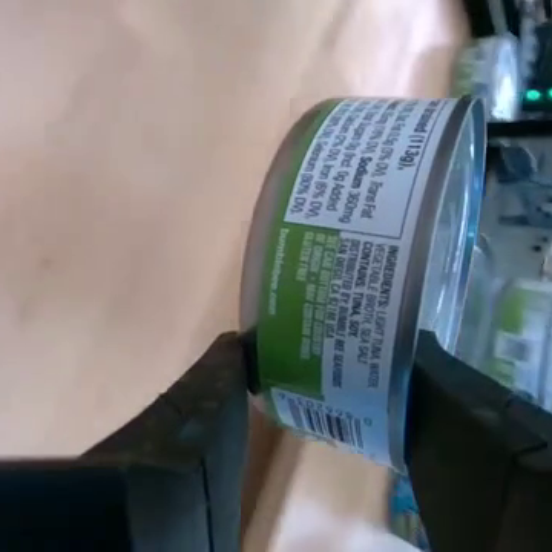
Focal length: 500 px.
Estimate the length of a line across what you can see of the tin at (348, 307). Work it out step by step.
Actual span ≈ 7.0 cm
Edge pixels: (321, 439), (392, 100)
Apparent span = √((392 − 321)² + (439 − 100)²) = 346 px
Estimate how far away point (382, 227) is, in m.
0.087
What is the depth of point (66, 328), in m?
0.169
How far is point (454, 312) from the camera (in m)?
0.140
